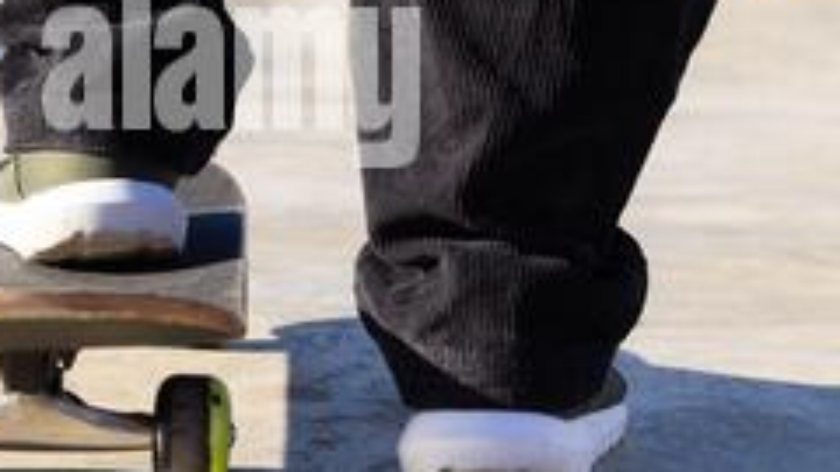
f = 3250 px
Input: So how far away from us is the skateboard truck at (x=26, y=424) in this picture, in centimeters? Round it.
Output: Around 152 centimeters
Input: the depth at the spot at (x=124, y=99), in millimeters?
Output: Around 1552 millimeters
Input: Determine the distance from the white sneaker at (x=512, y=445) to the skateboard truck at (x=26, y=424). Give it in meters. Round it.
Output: Around 0.23 meters
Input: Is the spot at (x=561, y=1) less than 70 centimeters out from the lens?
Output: No
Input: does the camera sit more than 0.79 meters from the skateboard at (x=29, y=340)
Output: Yes
